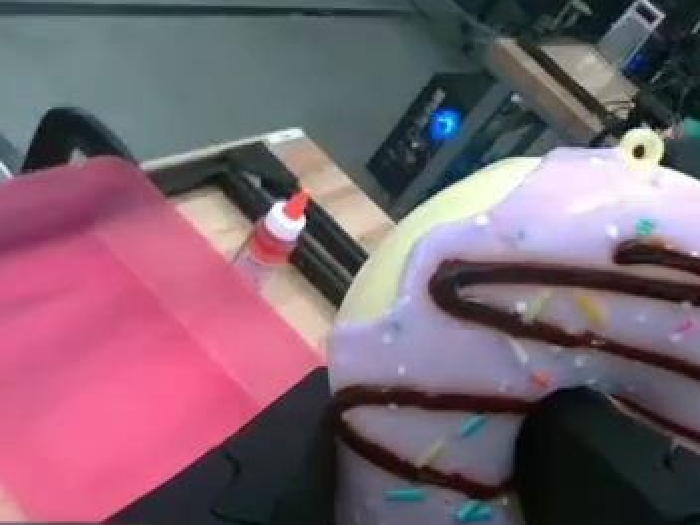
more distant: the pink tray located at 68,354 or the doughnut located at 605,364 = the pink tray
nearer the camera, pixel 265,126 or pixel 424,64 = pixel 265,126
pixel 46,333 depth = 41.9 cm
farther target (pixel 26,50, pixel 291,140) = pixel 26,50
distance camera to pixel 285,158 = 72.7 cm
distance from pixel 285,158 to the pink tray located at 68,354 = 37.3 cm
